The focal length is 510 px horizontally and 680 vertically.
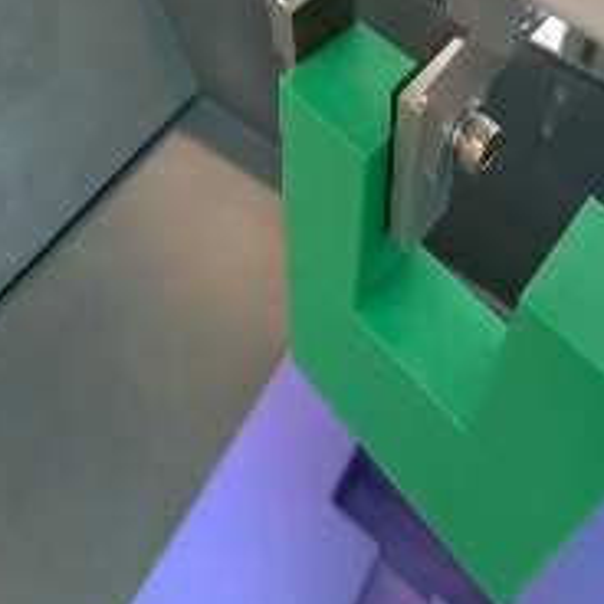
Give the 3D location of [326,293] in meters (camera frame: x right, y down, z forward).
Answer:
(0.008, -0.002, 0.162)

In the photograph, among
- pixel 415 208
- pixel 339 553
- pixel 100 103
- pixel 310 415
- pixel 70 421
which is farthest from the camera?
pixel 100 103

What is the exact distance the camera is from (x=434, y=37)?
35.1 cm

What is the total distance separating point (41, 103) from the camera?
0.449 m

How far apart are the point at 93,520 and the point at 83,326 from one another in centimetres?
11.9

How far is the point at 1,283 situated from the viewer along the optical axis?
42.9cm

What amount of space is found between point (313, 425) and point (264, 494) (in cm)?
4.2

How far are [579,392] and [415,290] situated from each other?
64 mm

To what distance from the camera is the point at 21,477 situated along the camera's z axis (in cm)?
36.8

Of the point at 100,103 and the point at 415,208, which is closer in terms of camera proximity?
the point at 415,208

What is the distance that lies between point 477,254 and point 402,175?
308mm

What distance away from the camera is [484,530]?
0.507 ft

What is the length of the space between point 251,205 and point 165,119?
0.391ft

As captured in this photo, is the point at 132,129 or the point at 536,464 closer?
the point at 536,464

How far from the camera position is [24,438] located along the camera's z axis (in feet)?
1.245

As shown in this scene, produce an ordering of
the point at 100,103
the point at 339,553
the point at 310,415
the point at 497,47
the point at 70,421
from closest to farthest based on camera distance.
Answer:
the point at 497,47 → the point at 339,553 → the point at 310,415 → the point at 70,421 → the point at 100,103

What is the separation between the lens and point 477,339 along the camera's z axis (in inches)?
5.90

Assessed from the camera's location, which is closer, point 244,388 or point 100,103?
point 244,388

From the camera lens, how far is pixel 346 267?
0.483 ft

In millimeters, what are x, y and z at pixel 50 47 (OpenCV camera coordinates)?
(-218, -167, 454)

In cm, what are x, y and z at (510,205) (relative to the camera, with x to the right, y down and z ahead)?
(15.6, -5.4, 37.0)

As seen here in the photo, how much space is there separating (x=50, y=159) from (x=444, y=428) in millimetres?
417

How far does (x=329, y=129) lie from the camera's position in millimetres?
125
